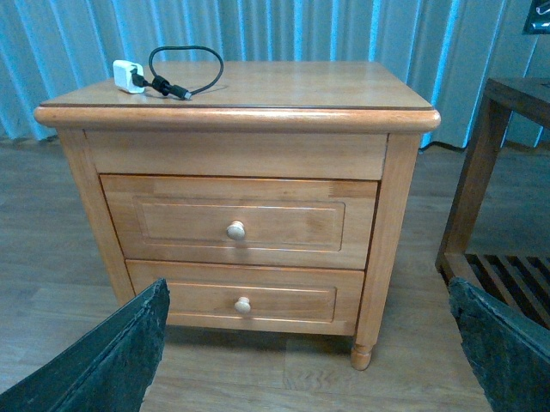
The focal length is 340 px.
- Should the hand be moved left or right to match up with the drawer at column 236, row 221?
- left
